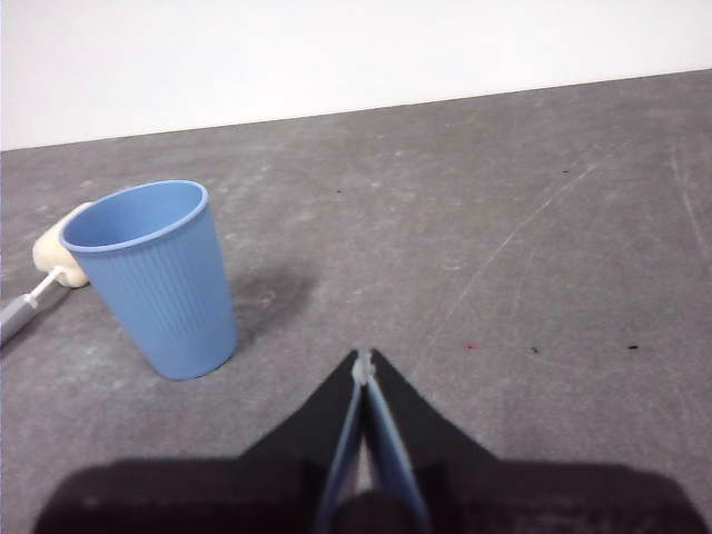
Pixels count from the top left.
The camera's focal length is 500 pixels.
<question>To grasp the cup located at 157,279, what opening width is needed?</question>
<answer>2.7 in</answer>
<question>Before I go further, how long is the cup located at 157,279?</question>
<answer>4.9 in</answer>
